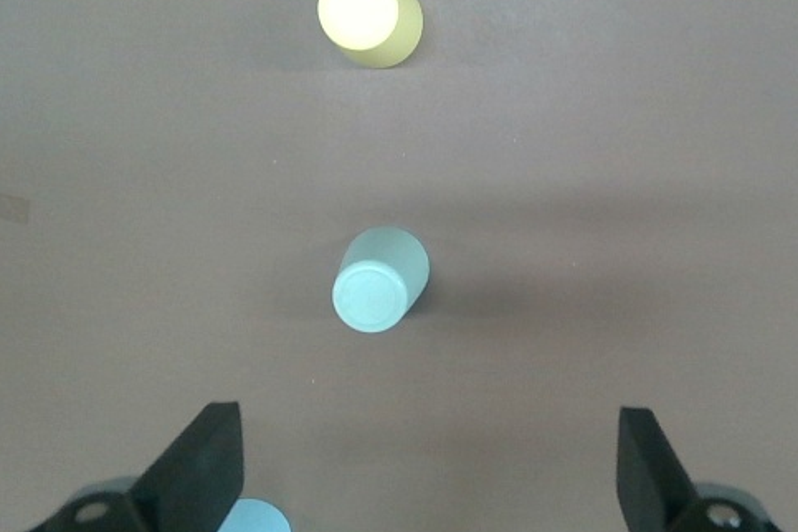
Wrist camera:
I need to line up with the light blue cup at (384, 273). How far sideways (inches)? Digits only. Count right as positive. -2.2
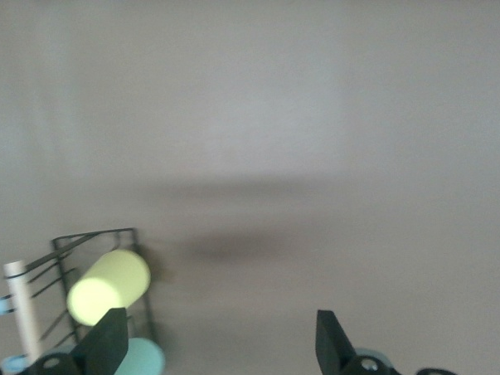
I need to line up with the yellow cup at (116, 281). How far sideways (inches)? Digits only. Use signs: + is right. -5.5
